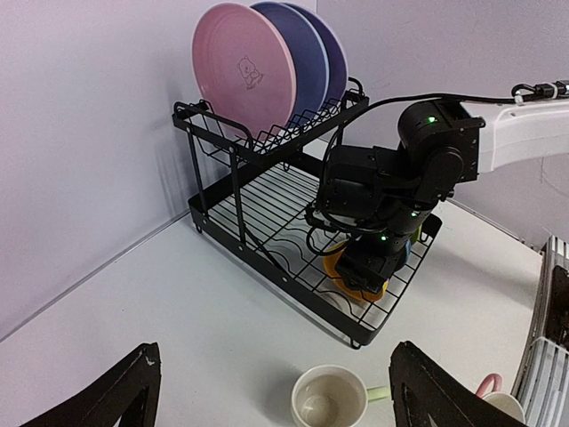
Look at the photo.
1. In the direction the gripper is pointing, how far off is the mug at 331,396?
The mug at 331,396 is 145 mm ahead.
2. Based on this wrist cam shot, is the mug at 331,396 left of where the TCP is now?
No
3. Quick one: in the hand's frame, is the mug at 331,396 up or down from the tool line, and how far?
Move the gripper 285 mm down.
